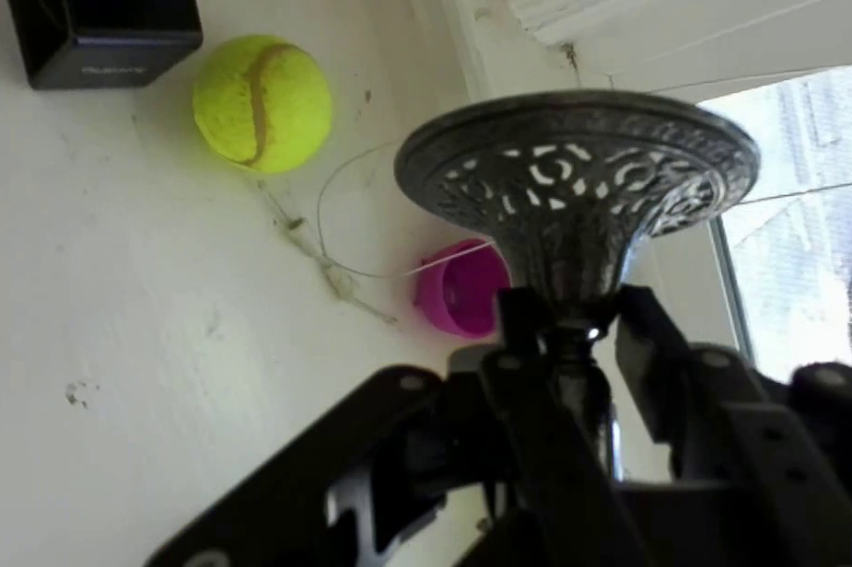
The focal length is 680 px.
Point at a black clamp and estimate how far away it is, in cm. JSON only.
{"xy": [121, 5], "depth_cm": 24.5}
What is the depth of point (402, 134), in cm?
42.8
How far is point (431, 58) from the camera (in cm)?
43.8
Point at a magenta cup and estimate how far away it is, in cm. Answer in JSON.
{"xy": [461, 292], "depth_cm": 42.4}
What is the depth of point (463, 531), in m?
0.43
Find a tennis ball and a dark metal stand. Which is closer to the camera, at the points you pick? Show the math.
Tennis ball: pixel (262, 103), depth ≈ 30.2 cm
Dark metal stand: pixel (589, 152), depth ≈ 14.7 cm
Comparison: 14.7 < 30.2
Closer: dark metal stand
